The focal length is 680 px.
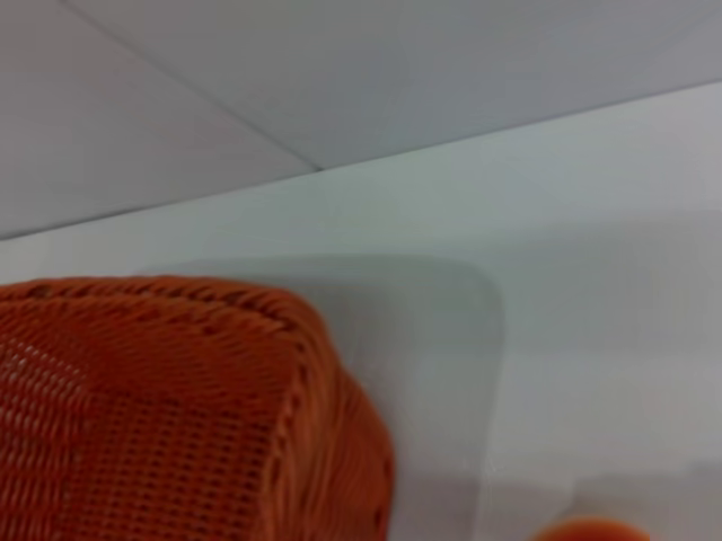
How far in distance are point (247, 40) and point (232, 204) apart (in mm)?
163

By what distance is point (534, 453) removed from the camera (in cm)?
25.3

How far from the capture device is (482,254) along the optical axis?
0.29 m

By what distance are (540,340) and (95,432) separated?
0.26 m

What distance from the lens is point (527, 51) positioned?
0.25 m

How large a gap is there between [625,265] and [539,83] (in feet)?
0.26

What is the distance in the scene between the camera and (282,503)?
194mm

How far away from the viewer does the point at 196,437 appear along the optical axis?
352 millimetres

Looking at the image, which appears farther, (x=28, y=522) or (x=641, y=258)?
(x=28, y=522)

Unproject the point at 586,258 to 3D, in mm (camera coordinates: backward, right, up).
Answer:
(-266, 84, 5)

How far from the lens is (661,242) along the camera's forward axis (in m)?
0.25

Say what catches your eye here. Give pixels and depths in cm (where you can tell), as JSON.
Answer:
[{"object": "pastry", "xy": [592, 532]}, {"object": "basket", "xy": [169, 407], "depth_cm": 36.6}]

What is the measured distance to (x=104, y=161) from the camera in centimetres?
39.9

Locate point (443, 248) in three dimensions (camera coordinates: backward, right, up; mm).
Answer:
(-309, 34, 11)

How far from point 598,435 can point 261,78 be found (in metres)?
0.19

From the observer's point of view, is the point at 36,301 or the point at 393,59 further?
the point at 36,301

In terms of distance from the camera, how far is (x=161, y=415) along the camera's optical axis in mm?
368

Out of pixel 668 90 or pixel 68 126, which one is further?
pixel 68 126
